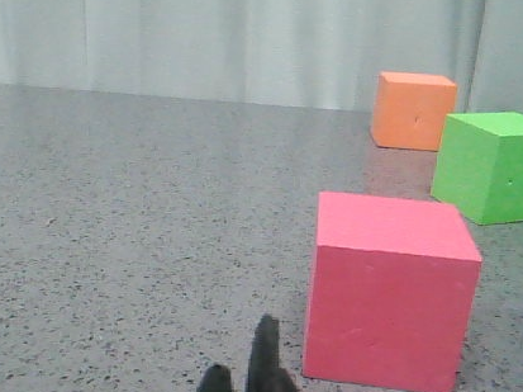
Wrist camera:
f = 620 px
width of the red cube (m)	0.060
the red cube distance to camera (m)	0.234
